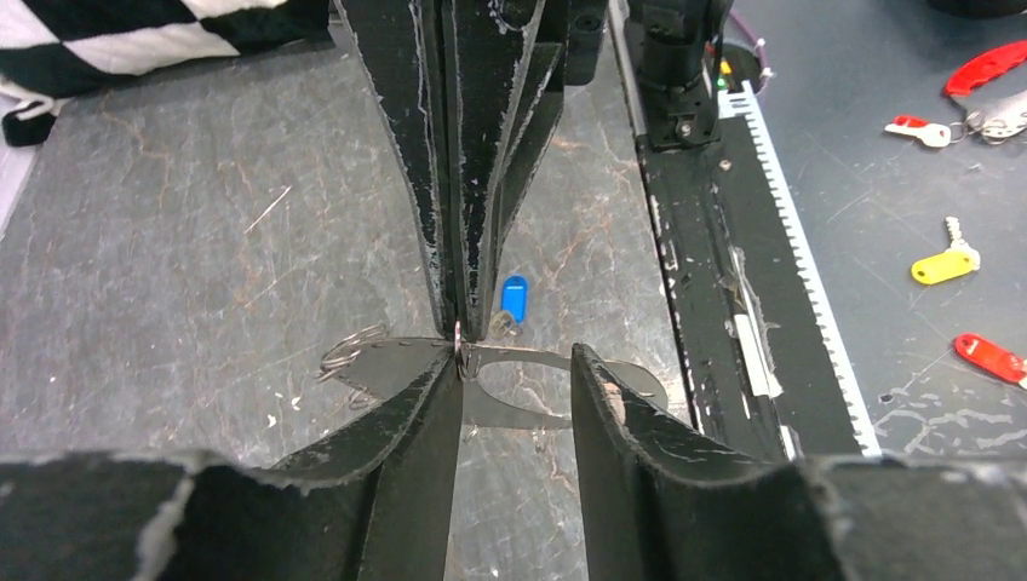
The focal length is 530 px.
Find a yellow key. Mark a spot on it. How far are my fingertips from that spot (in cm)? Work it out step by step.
Where the fingertips would meet: pixel (514, 357), depth ≈ 14.9 cm
Yellow key: pixel (942, 266), depth ≈ 43.5 cm
Forward = object depth − fingertip depth = 43.5 − 14.9 = 28.6 cm
Right of the fingertips ≈ 35.5 cm
Down from the fingertips ≈ -4.0 cm
Straight-line distance = √(forward² + right² + down²) = √(28.6² + 35.5² + (-4.0)²) = 45.8 cm
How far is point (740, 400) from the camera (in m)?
0.41
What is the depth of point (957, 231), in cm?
45.0
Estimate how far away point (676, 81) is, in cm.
53.3
